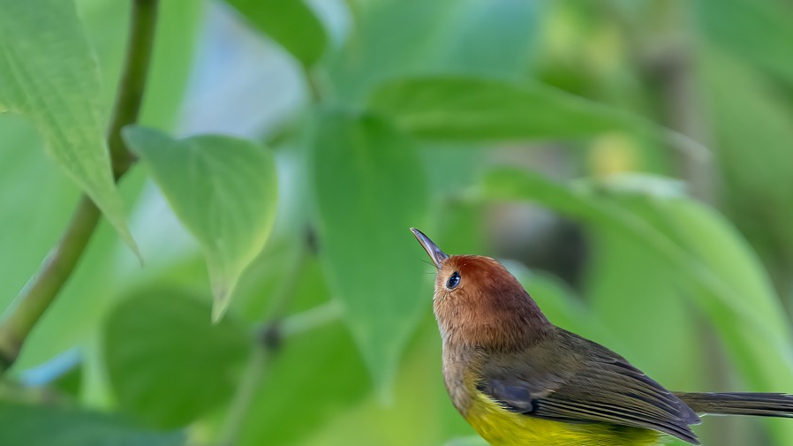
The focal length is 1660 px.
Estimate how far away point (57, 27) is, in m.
0.320
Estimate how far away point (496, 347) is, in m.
0.423
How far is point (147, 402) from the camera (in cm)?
49.1
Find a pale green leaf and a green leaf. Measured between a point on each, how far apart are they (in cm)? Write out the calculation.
Pale green leaf: at (692, 270), depth ≈ 44.6 cm
Green leaf: at (493, 109), depth ≈ 44.4 cm
Difference across the image ≈ 6.9 cm
Depth difference = 44.6 - 44.4 = 0.2 cm
Straight-line distance = √(difference across the image² + depth difference²) = √(6.9² + 0.2²) = 6.9 cm
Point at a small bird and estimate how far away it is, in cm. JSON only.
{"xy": [563, 387], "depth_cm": 40.3}
